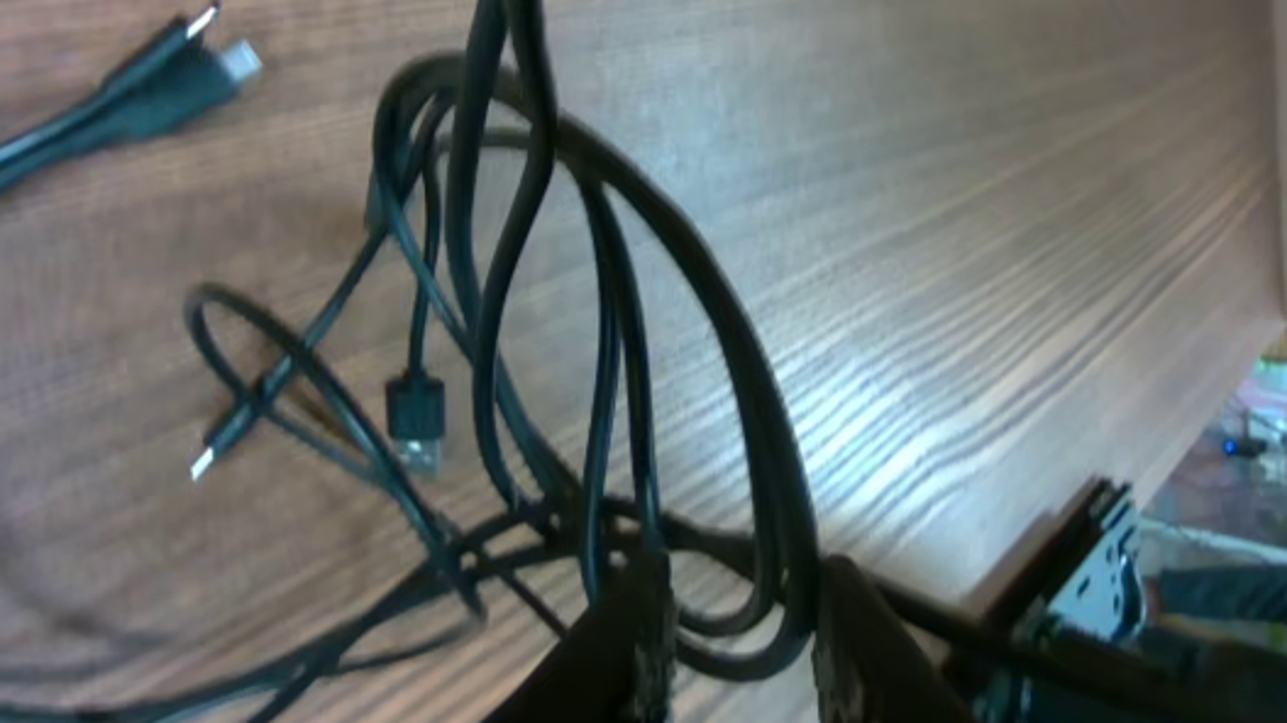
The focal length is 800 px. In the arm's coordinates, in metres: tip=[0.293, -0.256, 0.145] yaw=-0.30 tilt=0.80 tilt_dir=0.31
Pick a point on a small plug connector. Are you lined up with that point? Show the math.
Small plug connector: pixel (413, 394)
Where the gripper would land if lowered vertically: (375, 417)
Error right in the image ≈ 0.010 m
Error up in the image ≈ 0.006 m
Image right, in the arm's axes = (cos(yaw), sin(yaw)) = (cos(-0.30), sin(-0.30)) = (0.955, -0.296)
Image up, in the arm's axes = (-sin(yaw), cos(yaw)) = (0.296, 0.955)
Move = error right · image right + error up · image up = 0.010 · (0.955, -0.296) + 0.006 · (0.296, 0.955) = (0.011, 0.003) m
Target = tip + move = (0.293, -0.256) + (0.011, 0.003) = (0.304, -0.253) m
Length of the move = √(0.011² + 0.003²) = 0.011 m
Lined up (within 0.02 m)? 0.011 < 0.02, so yes
